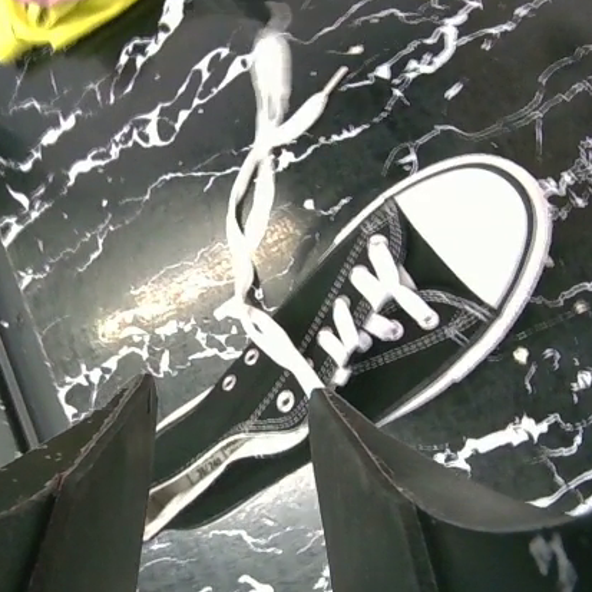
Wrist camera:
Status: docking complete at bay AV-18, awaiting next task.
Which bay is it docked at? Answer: AV-18
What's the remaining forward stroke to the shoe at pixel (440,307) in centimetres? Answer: 8.9 centimetres forward.
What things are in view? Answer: A black-and-white sneaker with white laces, a marbled surface, something yellow, and gripper jaws.
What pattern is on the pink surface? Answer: It's black, with white marble-like veins.
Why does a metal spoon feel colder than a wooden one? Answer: Metal conducts heat away from your hand faster than wood does.
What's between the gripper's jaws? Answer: The heel end of a black sneaker.
